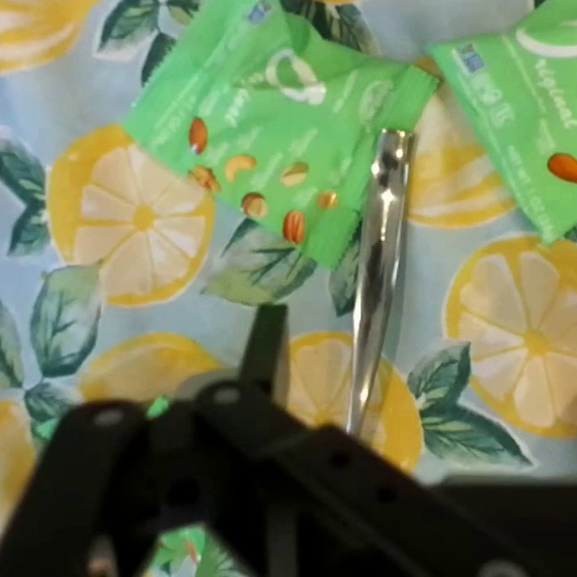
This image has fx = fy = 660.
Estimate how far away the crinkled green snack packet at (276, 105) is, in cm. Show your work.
Physical size: about 8.7 cm
Opposite edges: (179, 41), (369, 167)
Size in the image = sqrt((369 - 179)^2 + (167 - 41)^2) = 228 px
Depth = focal length * physical size / size in the image = 660 * 8.7 / 228 = 25.2 cm
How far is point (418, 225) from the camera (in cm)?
26.8
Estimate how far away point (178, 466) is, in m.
0.112
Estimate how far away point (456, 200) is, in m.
0.264
